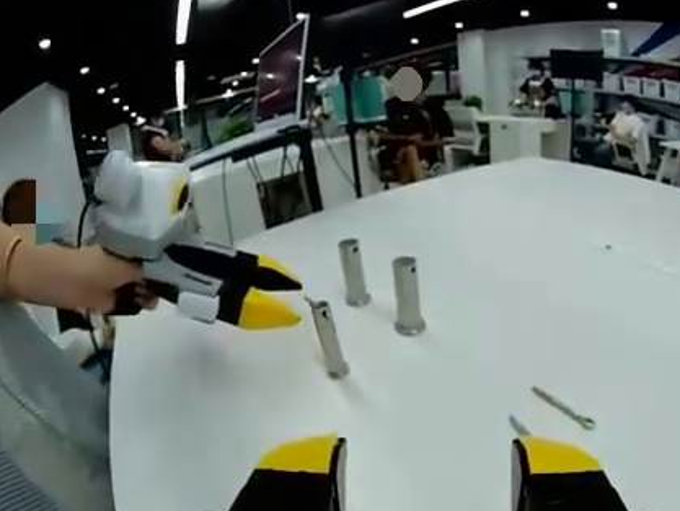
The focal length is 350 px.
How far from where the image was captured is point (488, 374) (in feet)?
0.719

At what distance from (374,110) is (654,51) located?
16.106 feet

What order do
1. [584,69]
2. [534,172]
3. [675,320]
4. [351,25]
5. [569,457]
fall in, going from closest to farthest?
[569,457]
[675,320]
[534,172]
[351,25]
[584,69]

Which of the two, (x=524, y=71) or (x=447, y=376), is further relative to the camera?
(x=524, y=71)

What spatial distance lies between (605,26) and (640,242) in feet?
19.264

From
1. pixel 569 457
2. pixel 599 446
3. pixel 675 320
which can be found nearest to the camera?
pixel 569 457

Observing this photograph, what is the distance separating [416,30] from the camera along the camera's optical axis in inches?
205.14

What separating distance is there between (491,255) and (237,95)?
5577 millimetres

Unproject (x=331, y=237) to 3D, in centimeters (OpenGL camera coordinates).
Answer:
(-1.3, 2.8, -53.3)

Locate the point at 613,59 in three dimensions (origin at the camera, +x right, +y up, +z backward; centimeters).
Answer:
(386.8, 318.5, -338.5)

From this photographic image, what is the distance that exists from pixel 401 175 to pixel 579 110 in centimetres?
266.7

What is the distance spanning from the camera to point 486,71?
16.840 feet

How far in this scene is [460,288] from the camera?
33.4cm

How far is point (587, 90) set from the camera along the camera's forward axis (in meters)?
3.548

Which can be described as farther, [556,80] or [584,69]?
[556,80]

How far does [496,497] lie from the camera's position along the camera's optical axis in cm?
13.5

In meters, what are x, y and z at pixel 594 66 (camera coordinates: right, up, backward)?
(2.561, 2.174, -2.572)

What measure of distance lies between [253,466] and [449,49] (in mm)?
6763

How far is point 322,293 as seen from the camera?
37.9cm

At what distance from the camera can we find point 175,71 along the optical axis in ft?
14.190

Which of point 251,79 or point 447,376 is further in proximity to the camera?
point 251,79

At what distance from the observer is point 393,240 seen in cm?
47.7

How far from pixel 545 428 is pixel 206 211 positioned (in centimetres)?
205.0
